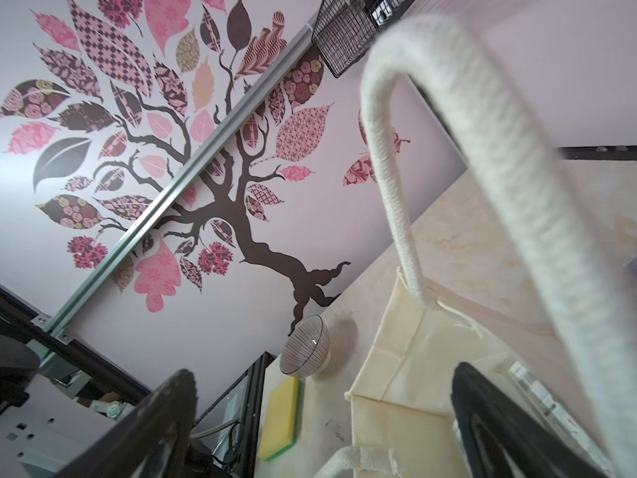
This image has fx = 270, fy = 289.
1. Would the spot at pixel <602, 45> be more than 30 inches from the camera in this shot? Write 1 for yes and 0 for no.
0
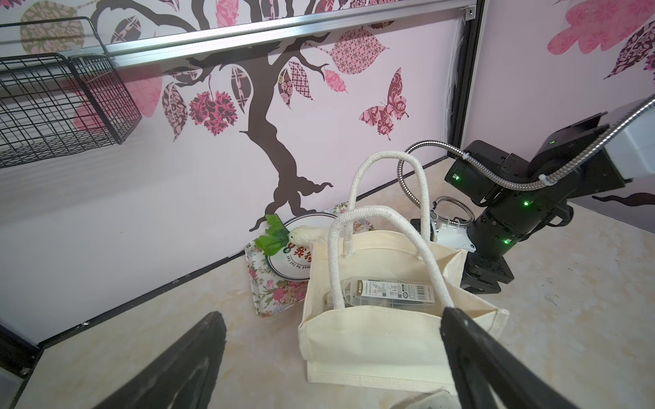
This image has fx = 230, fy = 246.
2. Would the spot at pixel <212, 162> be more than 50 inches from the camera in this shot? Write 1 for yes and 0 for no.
0
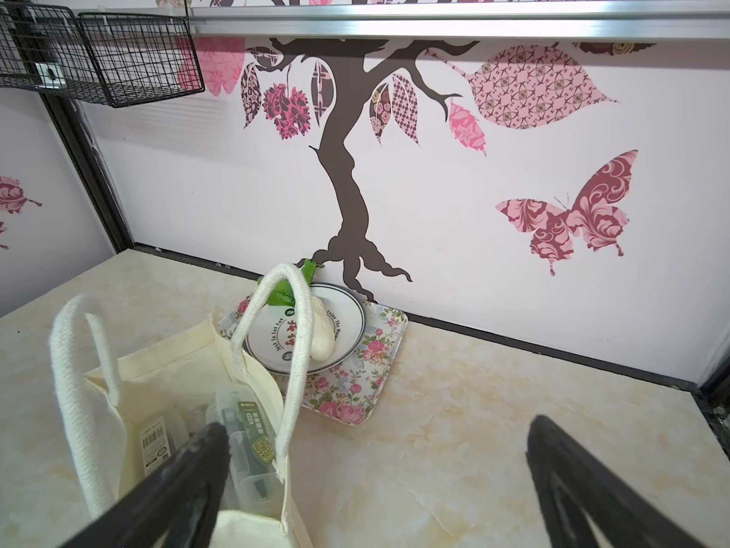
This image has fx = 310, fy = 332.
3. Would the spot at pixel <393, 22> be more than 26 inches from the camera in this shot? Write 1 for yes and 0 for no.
0
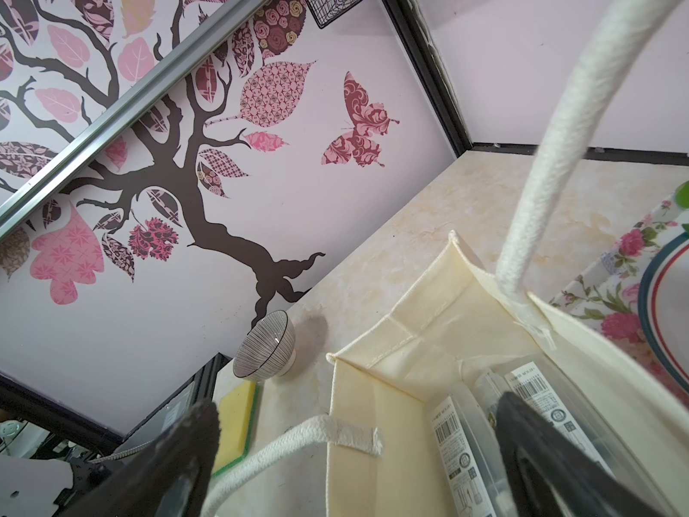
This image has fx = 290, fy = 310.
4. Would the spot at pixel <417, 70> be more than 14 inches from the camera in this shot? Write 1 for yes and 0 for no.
1
